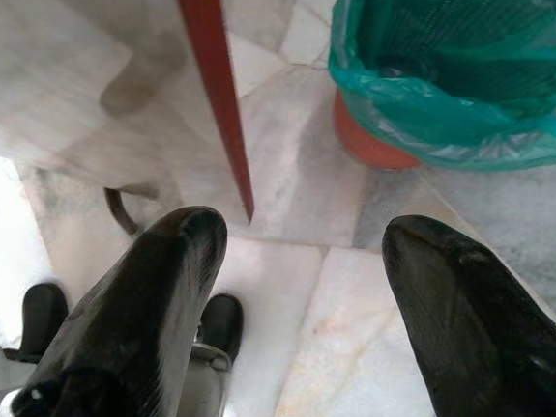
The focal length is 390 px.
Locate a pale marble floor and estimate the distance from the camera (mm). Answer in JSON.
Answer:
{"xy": [321, 292], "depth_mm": 643}

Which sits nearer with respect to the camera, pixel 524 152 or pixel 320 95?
pixel 524 152

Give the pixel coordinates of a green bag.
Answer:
(447, 69)

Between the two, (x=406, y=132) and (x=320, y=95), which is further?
(x=320, y=95)

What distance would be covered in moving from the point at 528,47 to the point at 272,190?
399 millimetres

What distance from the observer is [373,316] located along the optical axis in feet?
2.096

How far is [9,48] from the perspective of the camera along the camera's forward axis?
0.106 meters

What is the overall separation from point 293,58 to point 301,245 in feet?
1.078

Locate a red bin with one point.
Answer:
(374,142)

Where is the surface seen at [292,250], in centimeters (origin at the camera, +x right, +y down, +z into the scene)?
(2.3, 7.0, 65.1)

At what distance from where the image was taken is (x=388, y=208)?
25.81 inches

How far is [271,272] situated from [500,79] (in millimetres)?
426

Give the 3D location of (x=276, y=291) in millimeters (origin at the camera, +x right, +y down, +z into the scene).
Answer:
(-4, 138, 645)

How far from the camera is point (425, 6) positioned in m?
0.518

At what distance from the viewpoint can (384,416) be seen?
2.058 ft

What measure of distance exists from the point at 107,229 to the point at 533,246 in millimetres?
713

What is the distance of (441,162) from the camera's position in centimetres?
41.0

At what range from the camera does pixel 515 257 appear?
2.145 feet

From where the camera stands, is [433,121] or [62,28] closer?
[62,28]

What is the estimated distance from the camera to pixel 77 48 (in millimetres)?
94
